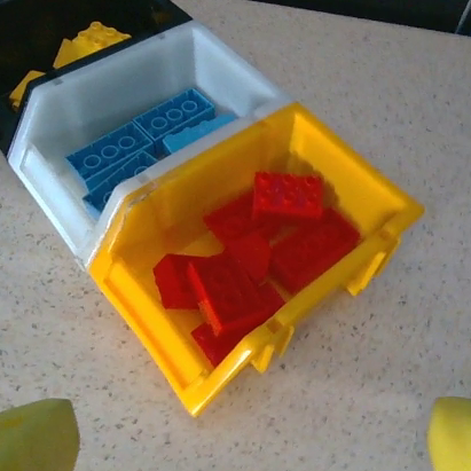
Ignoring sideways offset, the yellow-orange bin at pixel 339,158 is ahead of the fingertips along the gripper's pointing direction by twenty-three centimetres.
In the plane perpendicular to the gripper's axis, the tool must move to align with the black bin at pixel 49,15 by eighteen centimetres to the left and nine centimetres up.
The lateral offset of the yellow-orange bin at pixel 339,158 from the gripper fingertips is six centimetres to the right.
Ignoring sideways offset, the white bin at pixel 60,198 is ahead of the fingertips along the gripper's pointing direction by twenty-three centimetres.
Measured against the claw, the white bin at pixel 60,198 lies left.
